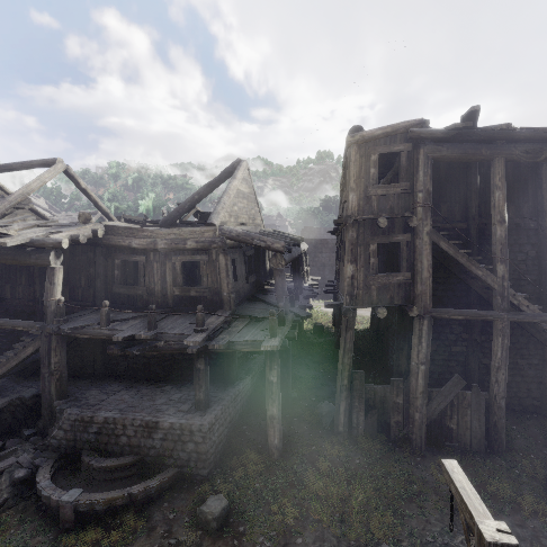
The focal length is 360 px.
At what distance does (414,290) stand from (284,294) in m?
4.40

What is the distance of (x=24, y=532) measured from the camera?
9.20 metres

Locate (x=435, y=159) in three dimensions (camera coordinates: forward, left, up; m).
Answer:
(10.64, -5.01, 3.54)

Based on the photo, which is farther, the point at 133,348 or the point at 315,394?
the point at 315,394

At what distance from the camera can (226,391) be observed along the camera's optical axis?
12591 mm

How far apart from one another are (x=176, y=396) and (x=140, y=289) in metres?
4.09

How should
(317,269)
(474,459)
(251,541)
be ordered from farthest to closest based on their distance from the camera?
(317,269), (474,459), (251,541)

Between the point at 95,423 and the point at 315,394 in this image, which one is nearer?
the point at 95,423

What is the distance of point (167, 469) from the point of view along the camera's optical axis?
10.2 metres

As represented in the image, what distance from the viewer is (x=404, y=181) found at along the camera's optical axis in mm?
10938

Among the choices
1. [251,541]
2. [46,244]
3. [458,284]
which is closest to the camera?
[251,541]

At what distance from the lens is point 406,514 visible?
887 cm

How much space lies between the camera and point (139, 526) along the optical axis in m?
8.97

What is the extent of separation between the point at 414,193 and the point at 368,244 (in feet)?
7.05

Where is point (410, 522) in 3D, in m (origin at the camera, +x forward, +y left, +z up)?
(8.73, -3.31, -5.97)

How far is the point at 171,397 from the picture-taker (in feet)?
39.5

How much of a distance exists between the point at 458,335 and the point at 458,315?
2597 millimetres

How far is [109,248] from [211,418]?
24.5 ft

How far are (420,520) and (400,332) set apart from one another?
19.1 feet

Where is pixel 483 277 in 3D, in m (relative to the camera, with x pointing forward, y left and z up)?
(10.53, -6.40, -0.11)

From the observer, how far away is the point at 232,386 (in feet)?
41.7

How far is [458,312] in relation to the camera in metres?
10.6

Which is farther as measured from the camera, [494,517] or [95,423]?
[95,423]
